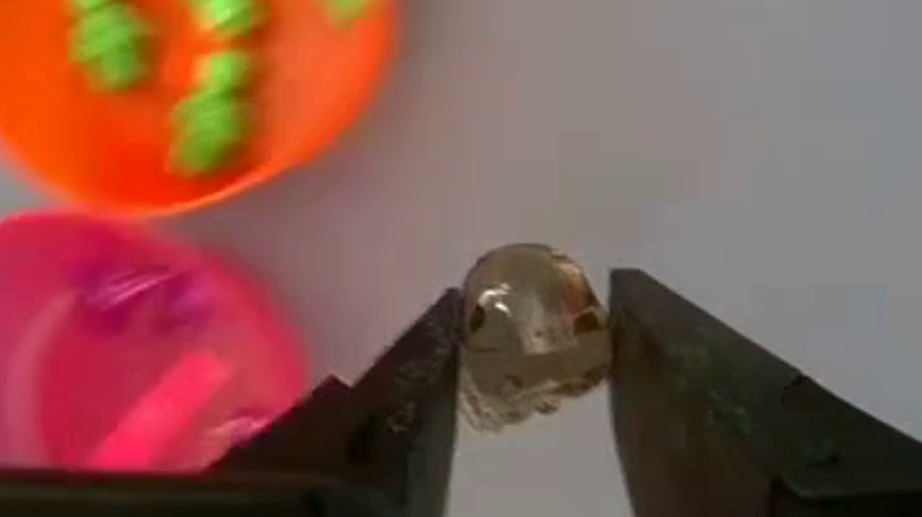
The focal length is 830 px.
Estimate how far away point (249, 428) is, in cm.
22.9
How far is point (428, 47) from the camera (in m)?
0.226
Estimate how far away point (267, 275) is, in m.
0.233
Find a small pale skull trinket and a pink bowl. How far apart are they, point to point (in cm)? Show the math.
Small pale skull trinket: at (528, 326), depth ≈ 9.7 cm
Pink bowl: at (78, 362), depth ≈ 24.3 cm
Gap in the image plane ≈ 12.3 cm
Depth gap = 24.3 - 9.7 = 14.6 cm
Straight-line distance = √(gap in the image plane² + depth gap²) = √(12.3² + 14.6²) = 19.1 cm
